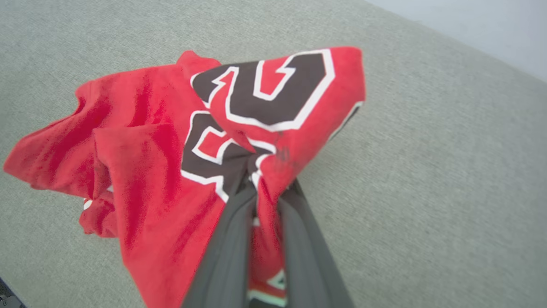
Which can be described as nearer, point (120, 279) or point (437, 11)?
point (120, 279)

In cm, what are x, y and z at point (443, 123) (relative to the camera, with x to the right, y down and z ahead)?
(17.2, -3.1, 23.1)

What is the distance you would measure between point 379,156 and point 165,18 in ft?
0.948

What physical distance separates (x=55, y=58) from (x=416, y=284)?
1.374 ft

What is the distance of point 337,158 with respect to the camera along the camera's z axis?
207 millimetres

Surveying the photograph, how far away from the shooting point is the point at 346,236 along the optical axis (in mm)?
186

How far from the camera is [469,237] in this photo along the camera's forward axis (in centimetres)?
19.2

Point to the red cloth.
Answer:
(153, 167)

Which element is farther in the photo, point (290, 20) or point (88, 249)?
point (290, 20)

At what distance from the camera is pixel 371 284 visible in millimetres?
176

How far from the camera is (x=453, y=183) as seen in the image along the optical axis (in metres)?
0.207

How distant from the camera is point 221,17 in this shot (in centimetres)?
27.1

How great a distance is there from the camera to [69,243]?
18.2 centimetres

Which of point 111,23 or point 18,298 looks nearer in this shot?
point 18,298

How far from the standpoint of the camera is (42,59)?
9.32 inches

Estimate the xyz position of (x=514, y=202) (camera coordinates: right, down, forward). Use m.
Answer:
(0.219, 0.045, 0.206)

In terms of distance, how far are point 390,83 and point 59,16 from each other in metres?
0.412

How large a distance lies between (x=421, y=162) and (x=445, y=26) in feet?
1.212
